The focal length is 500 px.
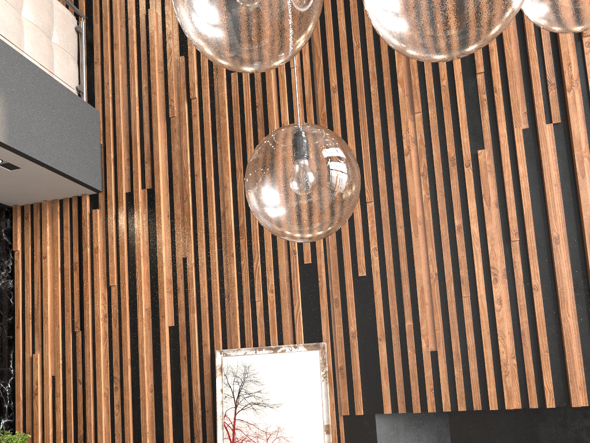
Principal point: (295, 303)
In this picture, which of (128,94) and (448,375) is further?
(128,94)

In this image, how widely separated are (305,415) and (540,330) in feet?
4.68

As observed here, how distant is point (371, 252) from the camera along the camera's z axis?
310 centimetres

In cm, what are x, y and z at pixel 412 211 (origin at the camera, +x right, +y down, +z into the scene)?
(71, -56, 305)

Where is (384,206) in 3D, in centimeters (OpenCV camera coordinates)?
(55, -60, 311)

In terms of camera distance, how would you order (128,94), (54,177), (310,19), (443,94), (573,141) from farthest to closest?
1. (128,94)
2. (54,177)
3. (443,94)
4. (573,141)
5. (310,19)

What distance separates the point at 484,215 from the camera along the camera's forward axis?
9.75 ft

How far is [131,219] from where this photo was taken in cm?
356

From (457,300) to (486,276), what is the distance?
214mm

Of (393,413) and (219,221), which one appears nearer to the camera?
(393,413)

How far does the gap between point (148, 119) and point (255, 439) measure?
2341 mm

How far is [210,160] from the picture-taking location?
342 cm

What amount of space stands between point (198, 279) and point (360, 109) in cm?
152

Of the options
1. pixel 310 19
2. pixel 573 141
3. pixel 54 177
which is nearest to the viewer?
pixel 310 19

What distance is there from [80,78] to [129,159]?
0.69 meters

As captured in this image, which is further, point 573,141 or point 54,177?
point 54,177

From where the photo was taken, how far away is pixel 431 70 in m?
3.12

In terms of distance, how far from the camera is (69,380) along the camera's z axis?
140 inches

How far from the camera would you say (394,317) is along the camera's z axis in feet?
9.97

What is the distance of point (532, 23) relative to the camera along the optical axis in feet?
9.75

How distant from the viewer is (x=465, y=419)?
3322 millimetres

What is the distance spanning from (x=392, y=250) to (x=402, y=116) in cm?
83

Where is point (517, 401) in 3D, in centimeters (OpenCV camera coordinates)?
(125, 55, 284)
